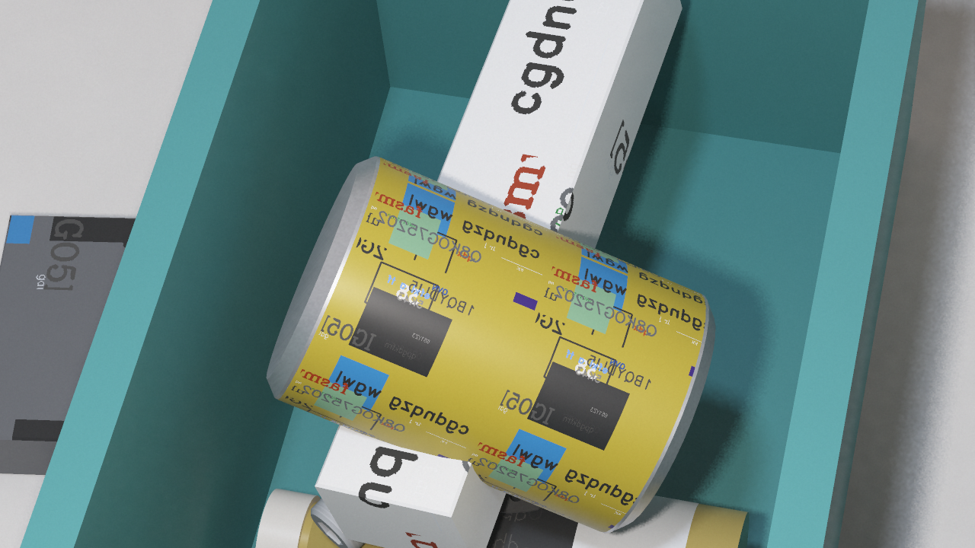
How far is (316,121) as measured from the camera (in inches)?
32.83

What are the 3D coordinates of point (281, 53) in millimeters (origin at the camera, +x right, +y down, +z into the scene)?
(-62, -67, 778)

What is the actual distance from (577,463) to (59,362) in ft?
0.737

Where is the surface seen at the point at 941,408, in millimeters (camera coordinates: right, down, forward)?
(151, 45, 853)

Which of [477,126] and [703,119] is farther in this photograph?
[703,119]

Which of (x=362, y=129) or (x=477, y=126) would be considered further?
(x=362, y=129)

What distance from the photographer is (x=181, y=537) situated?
0.753m

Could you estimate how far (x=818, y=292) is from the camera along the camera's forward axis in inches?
26.83

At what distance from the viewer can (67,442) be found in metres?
0.672

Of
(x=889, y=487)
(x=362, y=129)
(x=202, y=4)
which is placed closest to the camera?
(x=889, y=487)

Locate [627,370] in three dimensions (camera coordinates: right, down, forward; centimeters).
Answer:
(3.8, 2.6, 70.0)

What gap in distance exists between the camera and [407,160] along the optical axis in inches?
36.05

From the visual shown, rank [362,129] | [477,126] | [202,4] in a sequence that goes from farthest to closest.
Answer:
[202,4], [362,129], [477,126]

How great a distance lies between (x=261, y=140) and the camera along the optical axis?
77.2 cm

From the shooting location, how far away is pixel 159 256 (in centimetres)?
70.1

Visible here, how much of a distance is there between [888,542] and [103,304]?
272 mm

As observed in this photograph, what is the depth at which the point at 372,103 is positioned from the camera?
2.985ft

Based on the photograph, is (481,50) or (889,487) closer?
(889,487)

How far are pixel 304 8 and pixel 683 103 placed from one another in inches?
6.51

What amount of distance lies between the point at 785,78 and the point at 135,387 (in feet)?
0.950

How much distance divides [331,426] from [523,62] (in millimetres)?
154

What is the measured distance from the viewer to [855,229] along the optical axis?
69.1cm

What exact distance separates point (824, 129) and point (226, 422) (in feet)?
0.808
